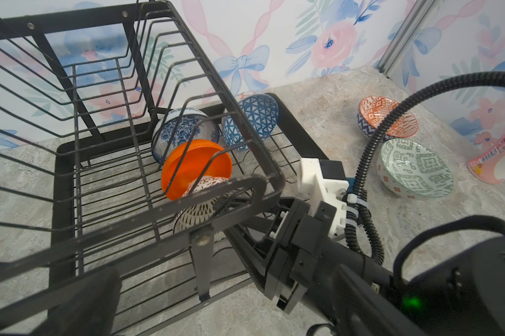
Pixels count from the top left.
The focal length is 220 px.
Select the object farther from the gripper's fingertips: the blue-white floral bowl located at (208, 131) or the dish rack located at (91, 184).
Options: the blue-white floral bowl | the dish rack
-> the dish rack
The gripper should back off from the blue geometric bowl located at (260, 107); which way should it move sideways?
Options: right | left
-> left
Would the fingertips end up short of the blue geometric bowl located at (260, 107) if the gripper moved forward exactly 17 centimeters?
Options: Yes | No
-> Yes
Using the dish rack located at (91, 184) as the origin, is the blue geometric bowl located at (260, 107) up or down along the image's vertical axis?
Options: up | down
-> up
